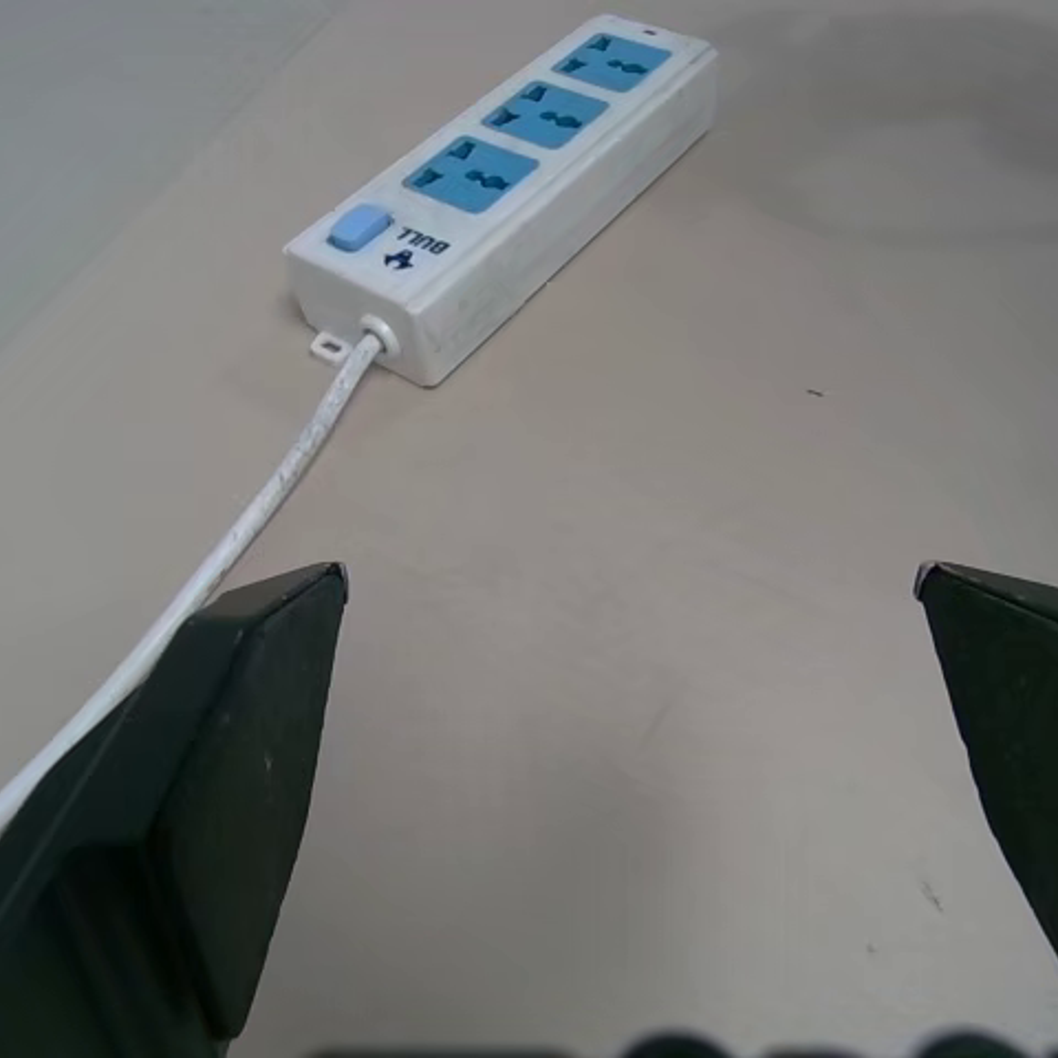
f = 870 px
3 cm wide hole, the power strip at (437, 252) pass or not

no

